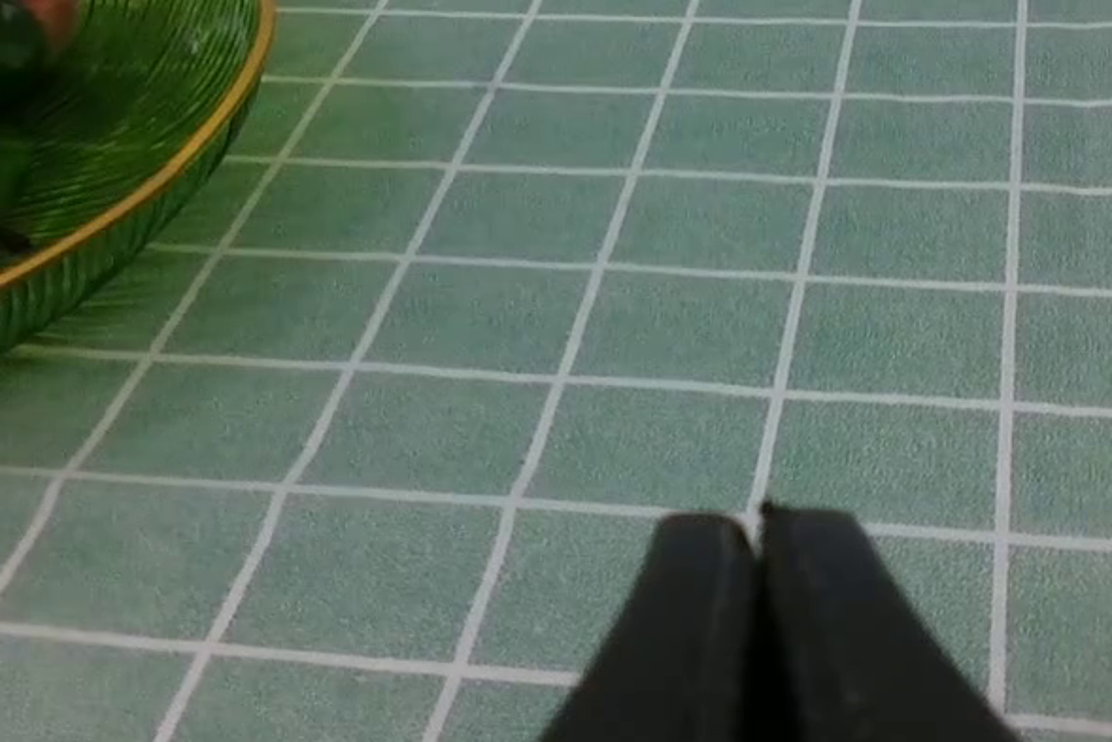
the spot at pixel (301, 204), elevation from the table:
0.000 meters
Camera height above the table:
0.243 meters
